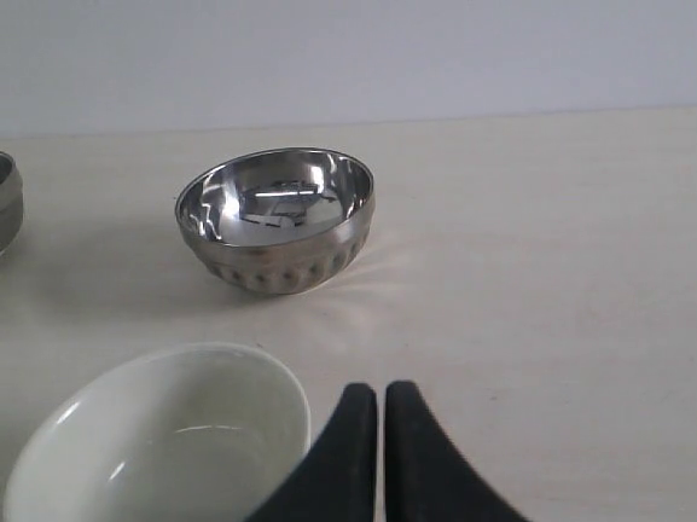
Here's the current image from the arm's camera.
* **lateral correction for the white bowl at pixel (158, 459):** left: 11 centimeters
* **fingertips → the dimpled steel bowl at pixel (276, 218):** 34 centimeters
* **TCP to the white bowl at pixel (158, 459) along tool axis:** 16 centimeters
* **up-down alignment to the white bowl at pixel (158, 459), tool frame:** down: 13 centimeters
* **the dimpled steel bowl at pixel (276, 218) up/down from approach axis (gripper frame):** down: 5 centimeters
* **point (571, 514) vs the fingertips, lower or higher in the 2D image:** lower
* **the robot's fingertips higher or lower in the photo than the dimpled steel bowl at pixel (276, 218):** lower
